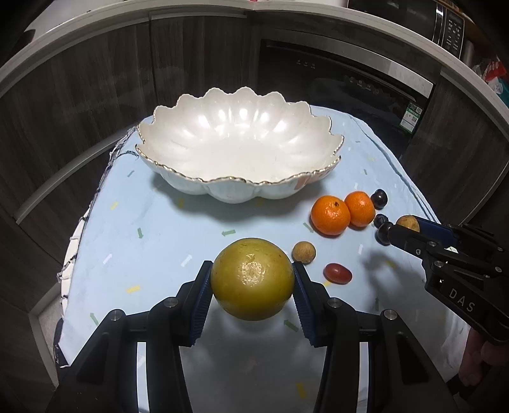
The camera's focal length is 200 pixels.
Jaw opening for the large yellow fruit at x=252, y=279? -> Maybe 4.4cm.
Checking: how far is the red fruit at x=338, y=272 from the large yellow fruit at x=252, y=279? -> Around 11.9cm, point to point.
Tell me the distance from the camera to the large yellow fruit at x=252, y=279. -> Close to 8.8cm.
